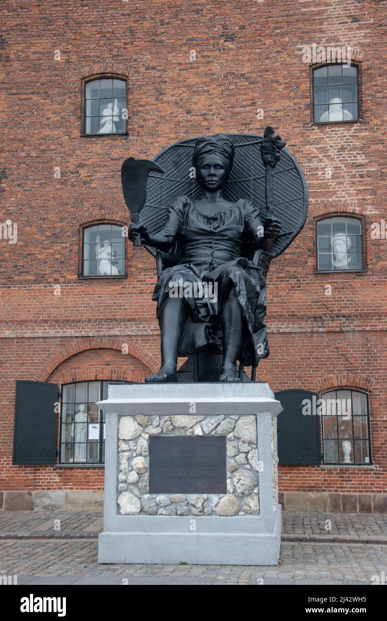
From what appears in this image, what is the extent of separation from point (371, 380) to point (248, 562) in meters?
7.55

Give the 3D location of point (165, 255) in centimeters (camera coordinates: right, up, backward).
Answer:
(-30, 57, -727)

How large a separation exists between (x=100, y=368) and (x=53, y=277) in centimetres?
199

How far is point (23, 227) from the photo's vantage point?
541 inches

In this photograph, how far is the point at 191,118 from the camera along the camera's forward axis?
44.8ft

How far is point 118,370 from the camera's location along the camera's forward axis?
1330cm

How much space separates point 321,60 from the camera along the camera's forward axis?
13.6 m

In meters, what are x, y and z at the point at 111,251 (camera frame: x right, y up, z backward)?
(-1.61, 1.16, -13.75)

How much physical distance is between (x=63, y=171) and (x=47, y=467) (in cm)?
573

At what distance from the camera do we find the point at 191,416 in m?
6.01

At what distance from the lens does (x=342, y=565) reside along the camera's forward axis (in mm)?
5950

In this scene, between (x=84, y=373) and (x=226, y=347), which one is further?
(x=84, y=373)

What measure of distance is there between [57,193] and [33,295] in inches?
81.7

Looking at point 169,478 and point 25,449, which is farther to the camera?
point 25,449

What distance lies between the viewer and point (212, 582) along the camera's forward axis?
506cm

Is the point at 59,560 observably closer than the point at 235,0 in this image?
Yes

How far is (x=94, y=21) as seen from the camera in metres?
14.2

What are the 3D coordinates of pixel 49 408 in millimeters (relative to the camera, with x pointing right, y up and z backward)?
(-2709, -1834, -13129)

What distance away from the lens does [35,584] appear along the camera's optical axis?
507cm

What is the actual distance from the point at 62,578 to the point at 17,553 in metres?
1.79

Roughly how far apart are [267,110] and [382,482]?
7248 millimetres
